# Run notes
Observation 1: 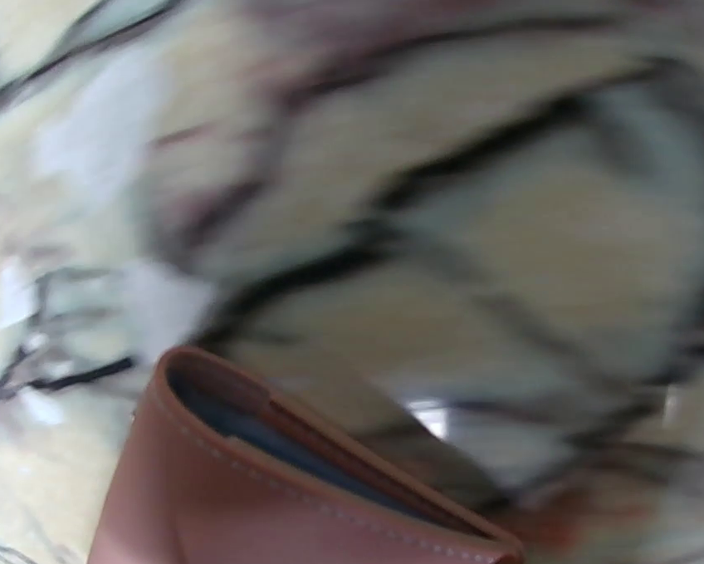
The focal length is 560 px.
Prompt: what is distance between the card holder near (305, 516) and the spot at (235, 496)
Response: About 0.5 inches apart.

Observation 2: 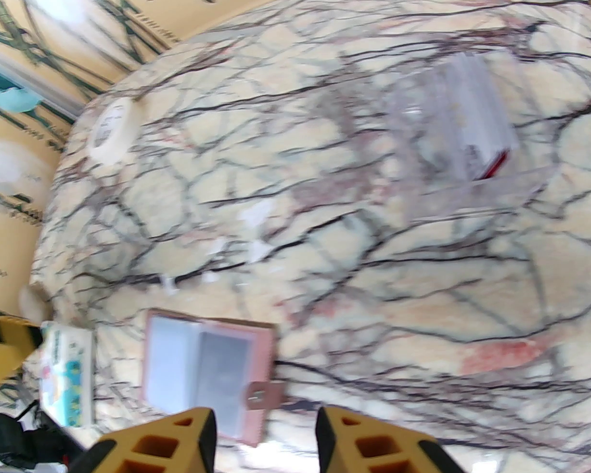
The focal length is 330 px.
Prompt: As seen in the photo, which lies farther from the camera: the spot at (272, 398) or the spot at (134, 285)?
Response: The spot at (134, 285), I'd say.

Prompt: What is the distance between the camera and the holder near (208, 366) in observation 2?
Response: I'd say 10.1 inches.

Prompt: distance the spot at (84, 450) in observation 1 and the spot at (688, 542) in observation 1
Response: Best guess: 5.4 inches.

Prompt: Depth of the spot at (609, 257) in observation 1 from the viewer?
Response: Roughly 2.9 inches from the viewpoint.

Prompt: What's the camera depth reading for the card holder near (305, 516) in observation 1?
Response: The card holder near (305, 516) in observation 1 sits about 3.2 inches away.

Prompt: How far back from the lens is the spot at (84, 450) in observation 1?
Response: Maybe 4.8 inches.

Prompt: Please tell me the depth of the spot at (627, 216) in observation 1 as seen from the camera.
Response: It's about 2.8 inches away.

